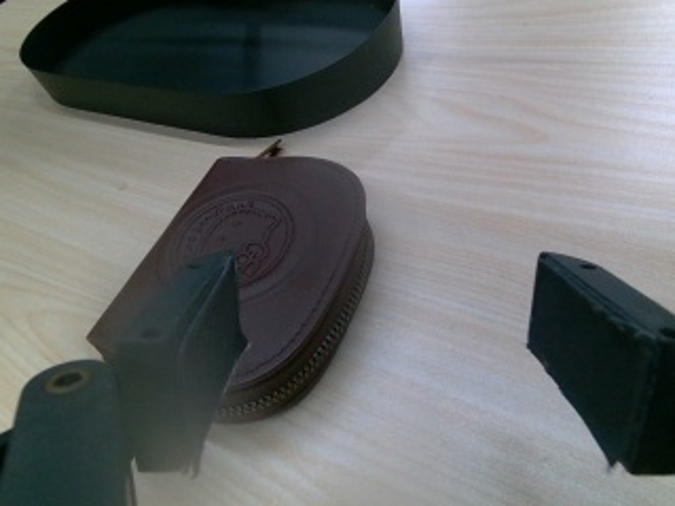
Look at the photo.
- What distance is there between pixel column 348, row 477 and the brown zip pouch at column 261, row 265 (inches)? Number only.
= 3.0
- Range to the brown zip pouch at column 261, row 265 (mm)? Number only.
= 167
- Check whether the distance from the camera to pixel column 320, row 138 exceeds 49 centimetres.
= no
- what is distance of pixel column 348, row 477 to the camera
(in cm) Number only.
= 14.3
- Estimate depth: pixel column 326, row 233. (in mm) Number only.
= 170
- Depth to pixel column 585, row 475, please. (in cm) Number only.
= 12.9
